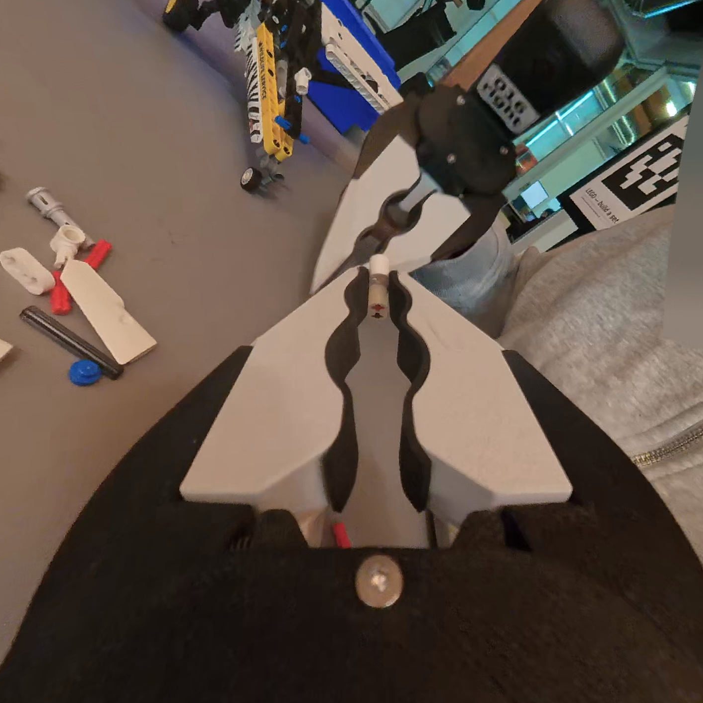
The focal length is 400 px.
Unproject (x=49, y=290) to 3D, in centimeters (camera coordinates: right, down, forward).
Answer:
(-9.6, -2.1, 13.6)

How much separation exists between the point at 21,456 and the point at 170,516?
0.233 ft

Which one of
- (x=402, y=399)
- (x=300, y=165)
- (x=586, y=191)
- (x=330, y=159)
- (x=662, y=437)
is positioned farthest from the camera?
(x=586, y=191)

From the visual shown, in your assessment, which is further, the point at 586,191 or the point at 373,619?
the point at 586,191

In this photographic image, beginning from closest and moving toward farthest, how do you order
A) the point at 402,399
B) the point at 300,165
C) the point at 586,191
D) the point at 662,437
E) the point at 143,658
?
the point at 143,658 → the point at 662,437 → the point at 402,399 → the point at 300,165 → the point at 586,191

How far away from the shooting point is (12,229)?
138 mm

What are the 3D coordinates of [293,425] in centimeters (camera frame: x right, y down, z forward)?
(-1.0, 1.3, 7.9)

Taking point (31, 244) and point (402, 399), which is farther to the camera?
point (402, 399)

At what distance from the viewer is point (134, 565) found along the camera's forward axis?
6.2cm

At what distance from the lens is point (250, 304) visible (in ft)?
0.669

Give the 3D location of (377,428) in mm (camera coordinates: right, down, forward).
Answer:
(17, 41, 228)

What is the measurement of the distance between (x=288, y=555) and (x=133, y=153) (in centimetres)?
21.3

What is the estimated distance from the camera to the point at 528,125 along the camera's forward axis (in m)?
0.213

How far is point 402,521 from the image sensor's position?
203 mm

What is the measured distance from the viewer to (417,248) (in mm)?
212

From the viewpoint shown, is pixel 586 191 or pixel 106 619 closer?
pixel 106 619

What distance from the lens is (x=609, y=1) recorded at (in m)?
3.153

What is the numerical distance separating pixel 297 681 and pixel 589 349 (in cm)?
26.8

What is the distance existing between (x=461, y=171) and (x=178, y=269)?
161 millimetres

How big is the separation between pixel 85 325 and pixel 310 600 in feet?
0.411

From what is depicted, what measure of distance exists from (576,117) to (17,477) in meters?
5.847

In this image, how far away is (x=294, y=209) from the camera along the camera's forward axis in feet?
0.967

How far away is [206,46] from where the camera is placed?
33.4 cm
